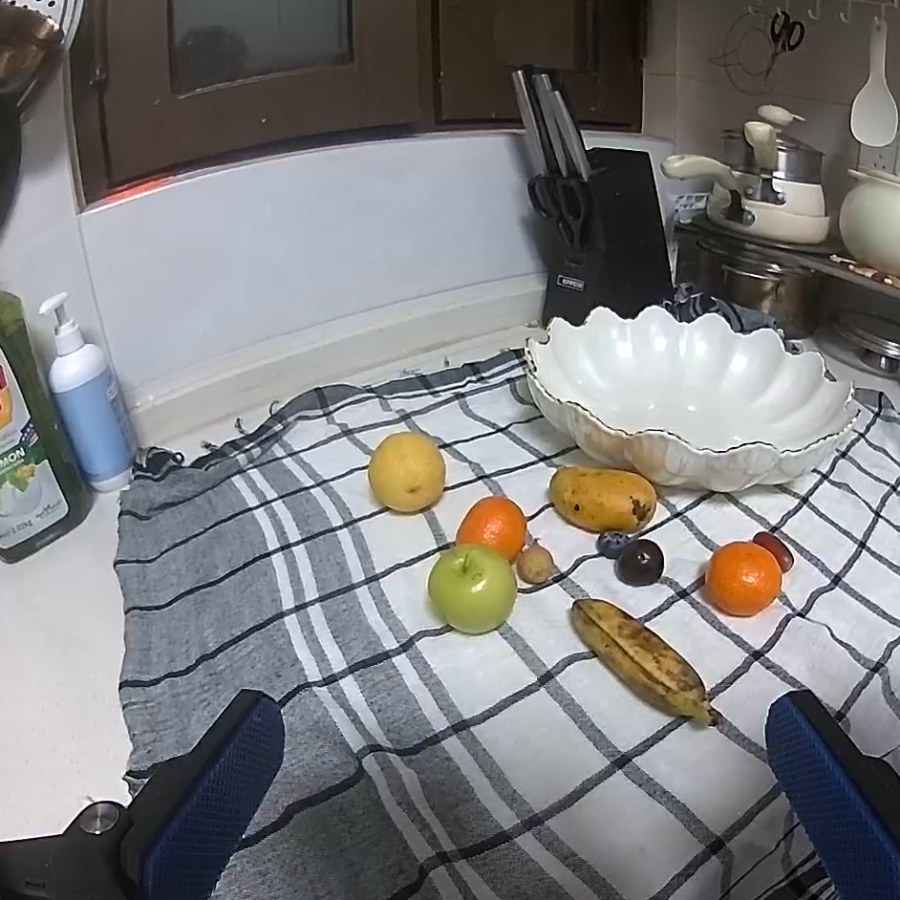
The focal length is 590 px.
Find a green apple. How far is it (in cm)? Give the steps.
Pixel: (470, 587)
Endpoints: (441, 556), (504, 619)
Size in pixels = sqrt((504 - 441)^2 + (619 - 556)^2) = 89 px
Physical size: about 4.8 cm
Distance = focal length * physical size / size in pixels = 590 * 4.8 / 89 = 31.8 cm
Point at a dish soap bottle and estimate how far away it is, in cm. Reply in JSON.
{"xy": [34, 483], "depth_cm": 35.9}
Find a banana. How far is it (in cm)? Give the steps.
Pixel: (629, 647)
Endpoints: (625, 685), (663, 641)
Size in pixels = sqrt((663 - 625)^2 + (685 - 641)^2) = 58 px
Physical size: about 2.9 cm
Distance = focal length * physical size / size in pixels = 590 * 2.9 / 58 = 29.5 cm
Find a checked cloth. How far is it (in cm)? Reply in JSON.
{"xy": [502, 889], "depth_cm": 21.5}
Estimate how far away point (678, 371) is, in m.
0.571
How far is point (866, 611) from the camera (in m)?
0.334
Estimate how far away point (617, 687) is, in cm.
29.9
